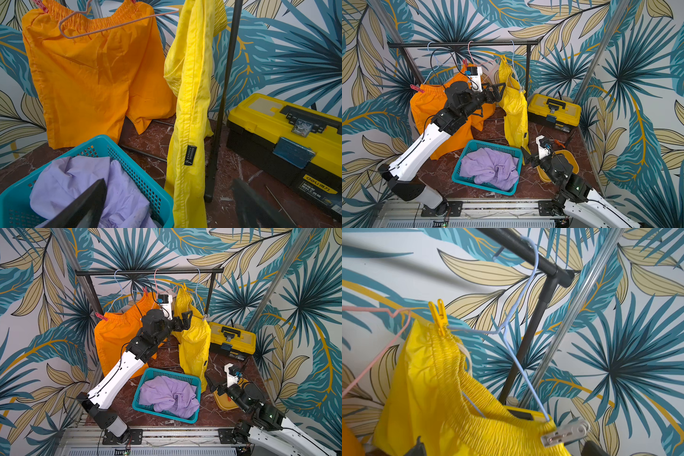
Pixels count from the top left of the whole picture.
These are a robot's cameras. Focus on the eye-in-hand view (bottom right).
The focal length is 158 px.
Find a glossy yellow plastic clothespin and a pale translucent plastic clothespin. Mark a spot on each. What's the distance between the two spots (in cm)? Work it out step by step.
Glossy yellow plastic clothespin: at (439, 316), depth ≈ 26.0 cm
Pale translucent plastic clothespin: at (565, 433), depth ≈ 17.7 cm
Offset across the image ≈ 22.7 cm
Depth offset = 26.0 − 17.7 = 8.3 cm
Total distance = √(offset across the image² + depth offset²) = √(22.7² + 8.3²) = 24.2 cm
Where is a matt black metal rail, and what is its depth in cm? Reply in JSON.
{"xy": [523, 245], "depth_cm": 16.4}
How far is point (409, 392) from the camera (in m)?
0.29
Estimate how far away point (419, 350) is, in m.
0.29
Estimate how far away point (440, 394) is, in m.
0.26
